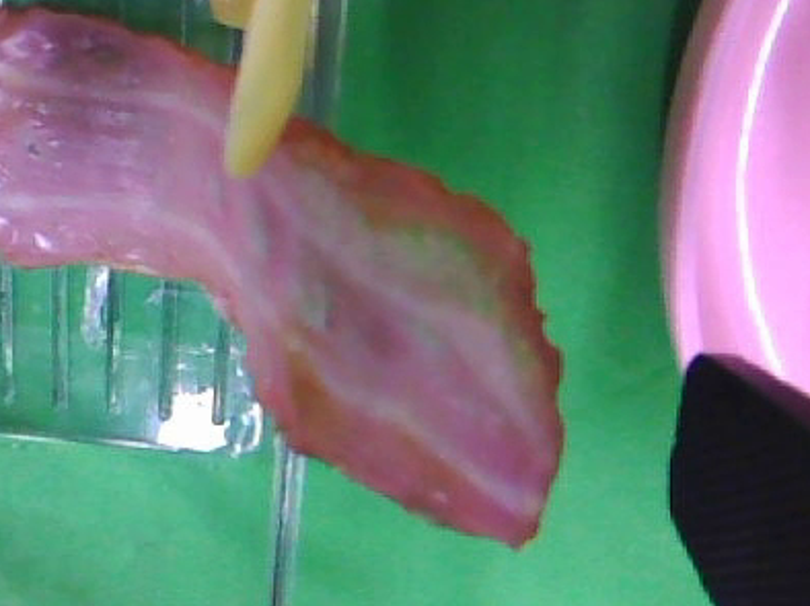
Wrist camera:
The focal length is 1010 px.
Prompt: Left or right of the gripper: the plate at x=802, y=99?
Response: right

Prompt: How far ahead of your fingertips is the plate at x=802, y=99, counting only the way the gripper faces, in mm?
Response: 59

